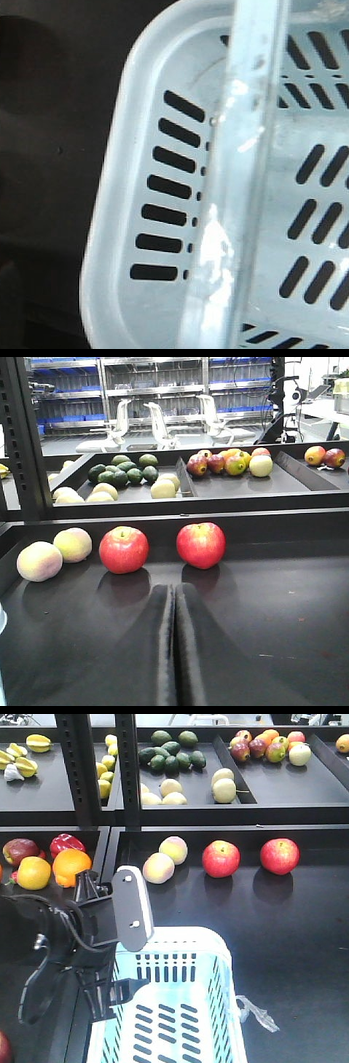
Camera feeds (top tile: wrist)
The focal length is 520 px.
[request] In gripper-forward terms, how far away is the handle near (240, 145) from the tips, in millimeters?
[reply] 15 millimeters from the fingertips.
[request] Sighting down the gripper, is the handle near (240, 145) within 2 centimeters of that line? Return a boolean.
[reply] false
